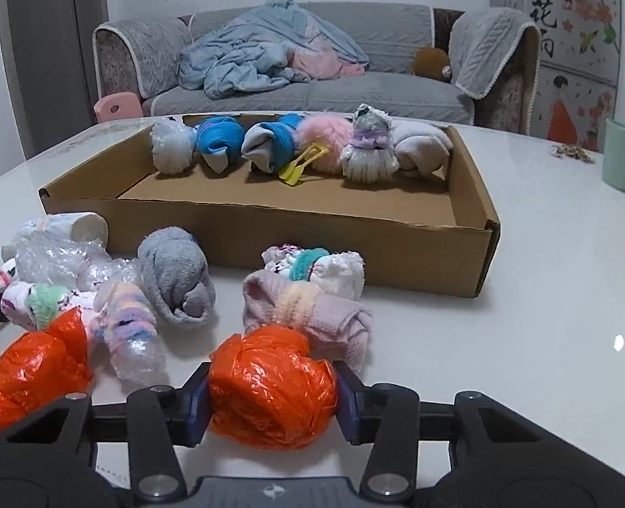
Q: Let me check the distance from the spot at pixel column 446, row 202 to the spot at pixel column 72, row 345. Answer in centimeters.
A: 29.2
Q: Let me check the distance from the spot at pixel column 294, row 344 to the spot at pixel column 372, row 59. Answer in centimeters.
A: 176.0
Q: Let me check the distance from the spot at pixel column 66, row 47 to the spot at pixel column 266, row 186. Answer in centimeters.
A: 220.9
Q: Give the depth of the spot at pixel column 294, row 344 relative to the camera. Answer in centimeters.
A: 13.9
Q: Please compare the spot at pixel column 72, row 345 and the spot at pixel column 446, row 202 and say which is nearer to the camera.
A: spot at pixel column 72, row 345
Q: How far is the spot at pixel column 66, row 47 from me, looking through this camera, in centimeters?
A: 167.4
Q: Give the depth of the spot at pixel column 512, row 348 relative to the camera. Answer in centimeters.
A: 18.4
